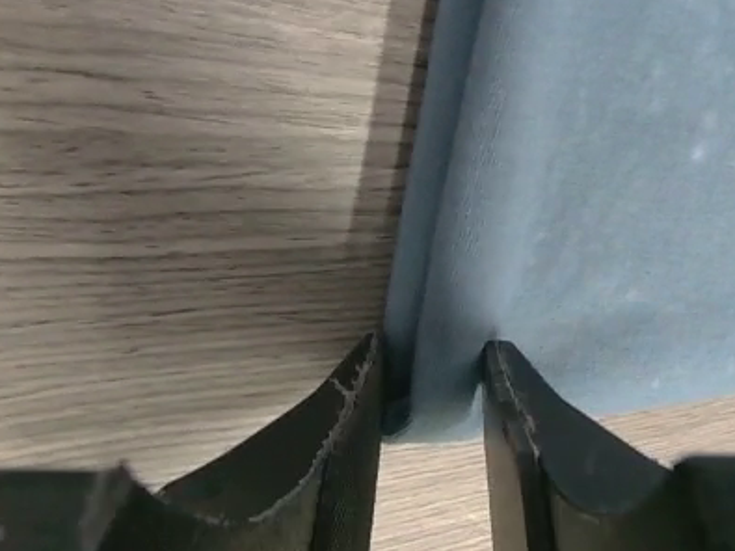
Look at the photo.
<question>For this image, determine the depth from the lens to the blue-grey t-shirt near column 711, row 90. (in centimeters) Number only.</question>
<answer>15.6</answer>
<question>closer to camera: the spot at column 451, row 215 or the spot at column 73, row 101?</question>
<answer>spot at column 73, row 101</answer>
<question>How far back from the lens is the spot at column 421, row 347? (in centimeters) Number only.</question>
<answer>14.7</answer>
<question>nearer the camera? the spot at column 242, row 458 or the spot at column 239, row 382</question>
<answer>spot at column 242, row 458</answer>
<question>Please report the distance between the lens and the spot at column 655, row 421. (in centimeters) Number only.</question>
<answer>21.2</answer>
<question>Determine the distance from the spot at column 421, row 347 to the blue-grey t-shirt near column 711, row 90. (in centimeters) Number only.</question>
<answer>8.8</answer>
